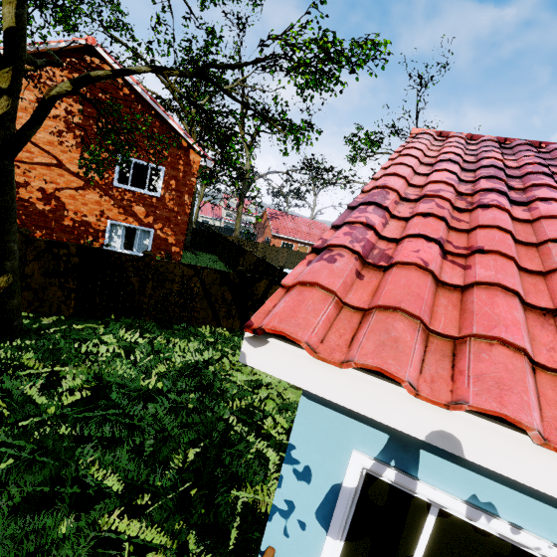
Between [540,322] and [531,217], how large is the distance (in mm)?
1680

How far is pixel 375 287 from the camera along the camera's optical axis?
2.25 metres

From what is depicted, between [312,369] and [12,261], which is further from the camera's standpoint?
[12,261]

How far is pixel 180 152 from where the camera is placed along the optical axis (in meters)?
15.6

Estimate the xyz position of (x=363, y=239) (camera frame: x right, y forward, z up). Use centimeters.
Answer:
(72, 267, 33)

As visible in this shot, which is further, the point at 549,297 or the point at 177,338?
the point at 177,338

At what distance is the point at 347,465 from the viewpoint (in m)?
2.40

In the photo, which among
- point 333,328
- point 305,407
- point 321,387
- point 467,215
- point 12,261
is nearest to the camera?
point 321,387

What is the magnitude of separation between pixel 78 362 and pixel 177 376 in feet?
7.74

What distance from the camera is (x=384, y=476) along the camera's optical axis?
228 centimetres

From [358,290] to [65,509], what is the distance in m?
4.94

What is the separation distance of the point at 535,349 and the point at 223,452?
6.18m

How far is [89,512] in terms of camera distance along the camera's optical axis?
15.5ft

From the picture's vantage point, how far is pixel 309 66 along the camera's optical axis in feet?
28.3

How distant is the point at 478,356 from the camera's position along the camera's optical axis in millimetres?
1659

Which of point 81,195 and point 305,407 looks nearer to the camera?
point 305,407

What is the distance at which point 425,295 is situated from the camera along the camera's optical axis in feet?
6.78

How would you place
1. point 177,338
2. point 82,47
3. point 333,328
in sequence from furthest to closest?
point 82,47
point 177,338
point 333,328

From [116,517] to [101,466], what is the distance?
86 centimetres

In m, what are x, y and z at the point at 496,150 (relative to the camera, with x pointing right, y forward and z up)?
(3.39, 4.82, 1.98)

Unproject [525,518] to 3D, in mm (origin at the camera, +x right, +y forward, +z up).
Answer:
(1572, 1936, -1527)

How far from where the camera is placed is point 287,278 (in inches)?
92.9

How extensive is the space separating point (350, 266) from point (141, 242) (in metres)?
15.6
